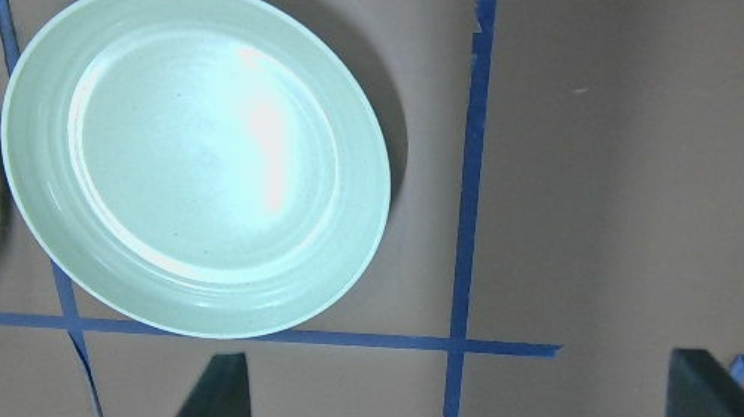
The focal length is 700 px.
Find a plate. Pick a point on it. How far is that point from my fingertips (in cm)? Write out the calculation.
Where the fingertips would meet: pixel (457, 367), depth: about 15.9 cm
Plate: pixel (197, 161), depth: about 36.7 cm
Forward = object depth - fingertip depth = 36.7 - 15.9 = 20.8 cm
Right of the fingertips: about -12.2 cm
Down from the fingertips: about -5.8 cm
Distance = sqrt(forward^2 + right^2 + down^2) = sqrt(20.8^2 + (-12.2)^2 + (-5.8)^2) = 24.8 cm
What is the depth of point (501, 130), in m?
0.36
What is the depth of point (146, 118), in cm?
35.7
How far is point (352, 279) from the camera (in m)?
0.37
